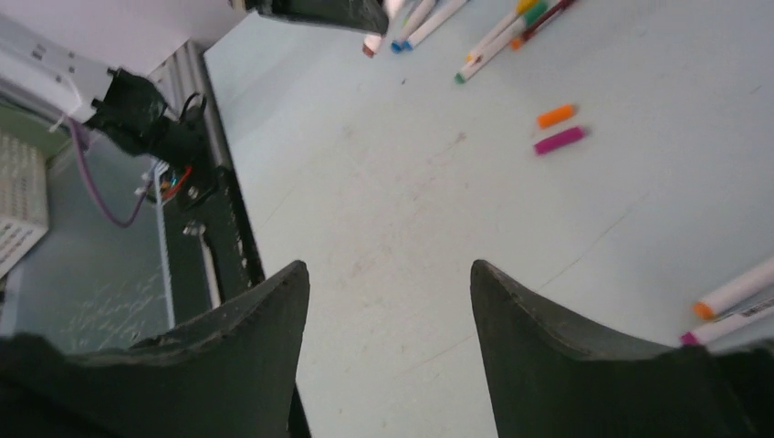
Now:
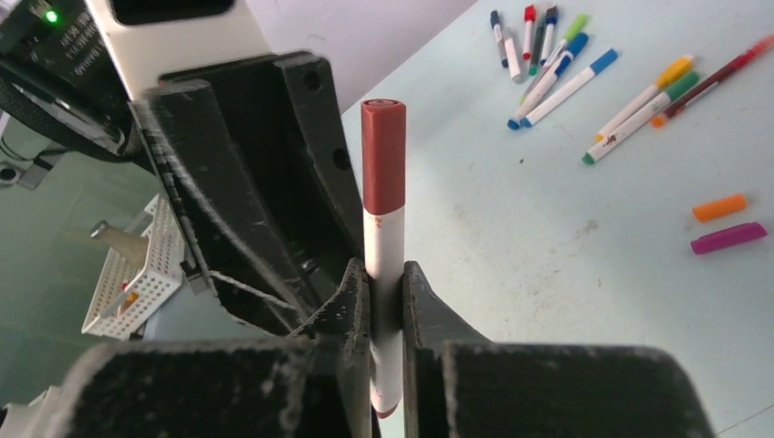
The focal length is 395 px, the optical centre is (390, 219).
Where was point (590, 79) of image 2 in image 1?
[463, 5]
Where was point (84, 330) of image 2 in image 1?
out of view
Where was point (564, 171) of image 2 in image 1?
[440, 90]
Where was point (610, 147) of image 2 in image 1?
[477, 67]
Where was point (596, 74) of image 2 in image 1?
[468, 0]
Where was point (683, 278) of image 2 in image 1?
[527, 175]
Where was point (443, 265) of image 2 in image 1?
[334, 183]
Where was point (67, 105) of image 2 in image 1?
moved
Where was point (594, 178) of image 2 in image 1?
[464, 95]
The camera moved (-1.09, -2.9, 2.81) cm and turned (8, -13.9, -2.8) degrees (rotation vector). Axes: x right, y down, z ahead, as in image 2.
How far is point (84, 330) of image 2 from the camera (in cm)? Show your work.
Match in image 1: out of view, so can't triangulate
Depth ≈ 78.0 cm
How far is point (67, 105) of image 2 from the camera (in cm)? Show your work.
Match in image 1: it moved, so can't triangulate
Depth ≈ 18.1 cm
